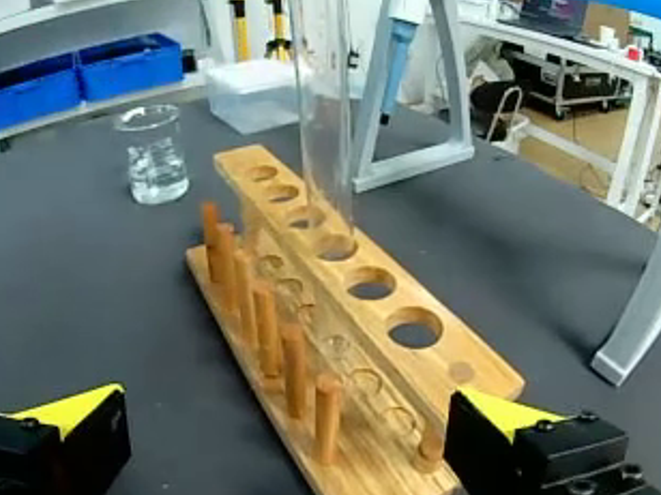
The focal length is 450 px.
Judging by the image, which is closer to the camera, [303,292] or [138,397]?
[138,397]

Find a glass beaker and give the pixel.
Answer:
[155,153]

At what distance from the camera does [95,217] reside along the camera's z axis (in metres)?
0.400

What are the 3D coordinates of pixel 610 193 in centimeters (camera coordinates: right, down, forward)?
(118.4, -21.3, 163.4)

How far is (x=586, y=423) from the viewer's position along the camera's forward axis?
72mm

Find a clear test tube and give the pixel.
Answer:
(320, 88)

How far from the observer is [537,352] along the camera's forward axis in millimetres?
262

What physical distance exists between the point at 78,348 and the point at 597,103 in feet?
12.859

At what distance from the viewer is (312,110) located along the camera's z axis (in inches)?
6.58

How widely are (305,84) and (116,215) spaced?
0.313 meters

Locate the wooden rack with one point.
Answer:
(353, 358)

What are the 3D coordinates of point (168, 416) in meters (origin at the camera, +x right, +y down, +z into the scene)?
(-0.087, 0.094, 0.226)

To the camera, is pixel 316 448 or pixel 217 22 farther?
pixel 217 22

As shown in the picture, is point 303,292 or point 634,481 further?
point 303,292

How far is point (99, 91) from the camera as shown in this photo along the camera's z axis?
1.497 meters

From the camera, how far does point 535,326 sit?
0.280 m

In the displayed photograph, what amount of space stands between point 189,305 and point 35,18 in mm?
1640

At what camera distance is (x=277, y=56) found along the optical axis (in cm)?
195.6

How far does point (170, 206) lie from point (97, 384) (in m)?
0.213

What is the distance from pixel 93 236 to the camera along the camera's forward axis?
1.218 ft
